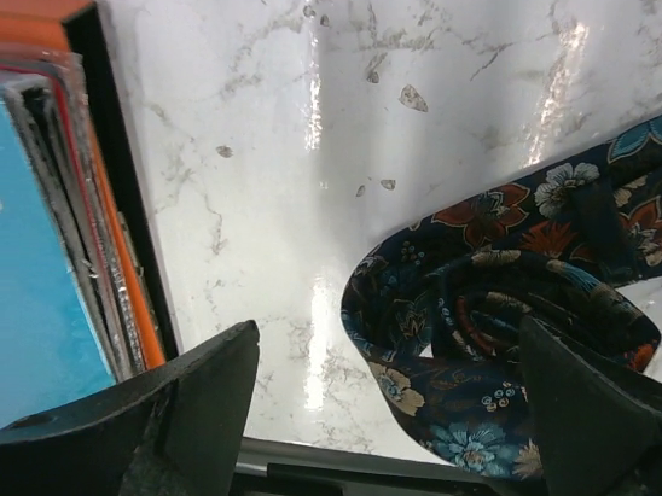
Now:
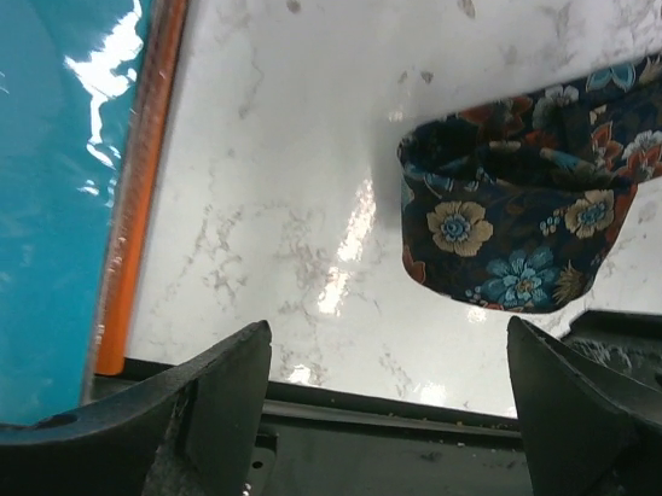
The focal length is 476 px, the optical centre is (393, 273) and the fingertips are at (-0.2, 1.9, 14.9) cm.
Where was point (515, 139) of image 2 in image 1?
[514, 240]
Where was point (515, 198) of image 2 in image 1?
[439, 374]
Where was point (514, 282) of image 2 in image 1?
[460, 451]
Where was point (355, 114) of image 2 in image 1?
[320, 232]
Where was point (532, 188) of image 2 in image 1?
[461, 365]
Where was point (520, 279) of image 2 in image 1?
[466, 449]
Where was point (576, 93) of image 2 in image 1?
[594, 168]
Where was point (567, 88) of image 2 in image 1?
[578, 165]
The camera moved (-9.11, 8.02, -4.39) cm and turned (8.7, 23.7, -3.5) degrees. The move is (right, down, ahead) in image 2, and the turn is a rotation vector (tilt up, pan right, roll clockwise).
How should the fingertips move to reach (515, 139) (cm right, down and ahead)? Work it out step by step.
Match in image 1: (514, 240)
Lens distortion: small
Corrected for the turn = (514, 240) rotated by (-8.7, -23.7, 3.5) degrees = (313, 315)
Shift in x = 313 - 515 = -202 px
Pixels from centre = 313 - 393 = -80 px
Depth = (focal length * move right - pixels from centre * move ahead) / shift = (476 * (-9.11) - (-80) * (-4.39)) / (-202) = (-4336.36 - 351.2) / (-202) = -4687.56 / (-202) = 23.2 cm
Right of the camera = (x - centre x) * depth / focal length = (515 - 393) * 23.2 / 476 = 5.9 cm
Down from the camera = (y - centre y) * depth / focal length = (139 - 273) * 23.2 / 476 = -6.5 cm
From the fingertips = (right, down, depth) - fingertips = (5.9, -6.5, 23.2) - (-0.2, 1.9, 14.9) = (6.1, -8.4, 8.3) cm
Between the fingers? no
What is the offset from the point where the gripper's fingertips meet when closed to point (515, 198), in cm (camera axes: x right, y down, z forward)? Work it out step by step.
Match in image 1: (439, 374)
Lens distortion: small
Corrected for the turn = (439, 374) rotated by (-8.7, -23.7, 3.5) degrees = (224, 458)
Shift in x = 224 - 515 = -291 px
Pixels from centre = 224 - 393 = -169 px
Depth = (focal length * move right - pixels from centre * move ahead) / shift = (476 * (-9.11) - (-169) * (-4.39)) / (-291) = (-4336.36 - 741.91) / (-291) = -5078.27 / (-291) = 17.5 cm
Right of the camera = (x - centre x) * depth / focal length = (515 - 393) * 17.5 / 476 = 4.5 cm
Down from the camera = (y - centre y) * depth / focal length = (198 - 273) * 17.5 / 476 = -2.8 cm
From the fingertips = (right, down, depth) - fingertips = (4.5, -2.8, 17.5) - (-0.2, 1.9, 14.9) = (4.7, -4.7, 2.6) cm
Between the fingers? no
